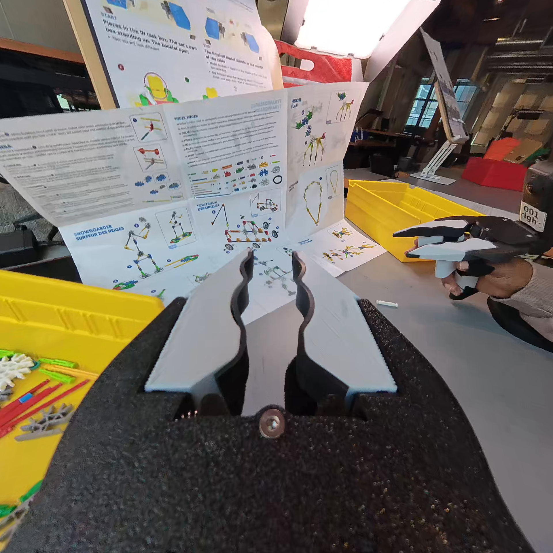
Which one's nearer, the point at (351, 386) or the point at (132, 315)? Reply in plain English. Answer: Between the point at (351, 386) and the point at (132, 315), the one closer to the camera is the point at (351, 386).
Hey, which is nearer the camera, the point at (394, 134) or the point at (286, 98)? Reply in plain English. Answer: Measured from the camera, the closer of the point at (394, 134) and the point at (286, 98) is the point at (286, 98).
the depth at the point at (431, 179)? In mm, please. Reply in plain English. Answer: The camera's distance to the point at (431, 179) comes out to 1063 mm.
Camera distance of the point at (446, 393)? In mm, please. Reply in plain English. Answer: The distance from the camera to the point at (446, 393) is 62 mm.
